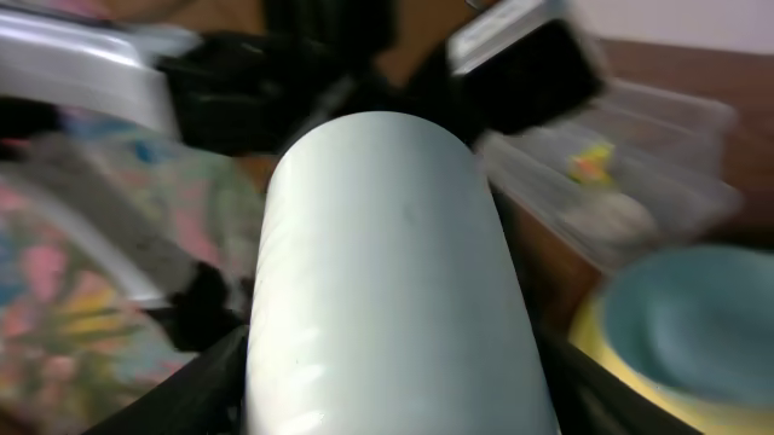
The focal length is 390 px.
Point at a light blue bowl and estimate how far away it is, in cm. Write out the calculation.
Position in the image: (689, 300)
Edges: (688, 249), (688, 393)
Span in the image = 393 - 249 = 144 px
Actual span ≈ 10.1 cm
Distance from the camera = focal length × actual span / span in the image = 390 × 10.1 / 144 = 27.4 cm
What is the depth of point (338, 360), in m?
0.067
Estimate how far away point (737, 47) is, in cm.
48.5
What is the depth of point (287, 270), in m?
0.084
